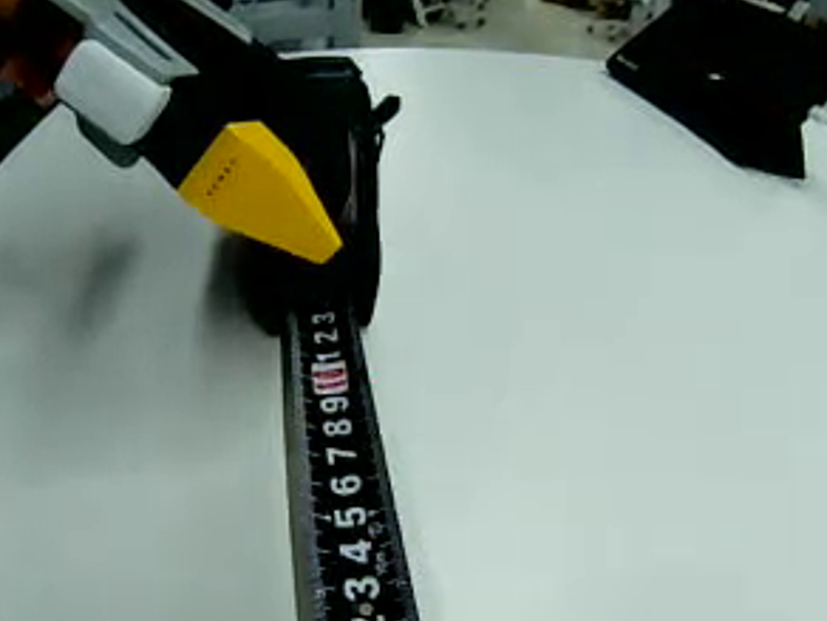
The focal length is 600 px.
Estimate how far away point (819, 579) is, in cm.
14.4
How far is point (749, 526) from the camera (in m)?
0.159
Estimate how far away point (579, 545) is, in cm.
15.7
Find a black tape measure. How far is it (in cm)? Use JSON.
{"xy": [358, 611], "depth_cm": 12.2}
